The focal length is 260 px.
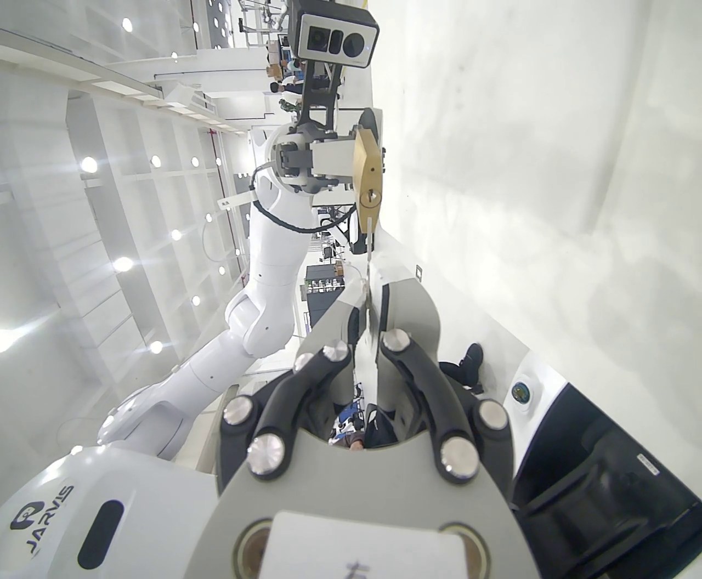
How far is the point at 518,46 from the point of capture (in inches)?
6.70

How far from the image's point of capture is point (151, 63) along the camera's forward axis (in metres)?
3.366

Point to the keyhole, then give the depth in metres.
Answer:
[372, 197], 0.139 metres

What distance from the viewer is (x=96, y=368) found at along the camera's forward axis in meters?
2.931

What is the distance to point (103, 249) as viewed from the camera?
10.318 feet

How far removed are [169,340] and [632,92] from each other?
5.381 meters

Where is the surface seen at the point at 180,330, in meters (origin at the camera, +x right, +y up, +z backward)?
(-3.130, -1.000, -4.475)

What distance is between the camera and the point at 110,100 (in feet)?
10.449

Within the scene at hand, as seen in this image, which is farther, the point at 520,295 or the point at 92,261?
the point at 92,261

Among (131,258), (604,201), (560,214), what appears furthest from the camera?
(131,258)

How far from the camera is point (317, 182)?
0.188m

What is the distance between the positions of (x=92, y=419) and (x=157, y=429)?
4.008 metres

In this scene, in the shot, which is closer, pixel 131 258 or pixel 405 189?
pixel 405 189

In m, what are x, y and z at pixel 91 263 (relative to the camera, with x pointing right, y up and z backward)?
(-3.273, 0.127, -2.971)

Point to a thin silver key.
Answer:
[369, 252]

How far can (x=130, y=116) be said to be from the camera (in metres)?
3.537

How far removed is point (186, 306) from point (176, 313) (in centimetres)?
29.5

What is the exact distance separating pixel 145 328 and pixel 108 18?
4.206m

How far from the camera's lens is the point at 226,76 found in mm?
3878
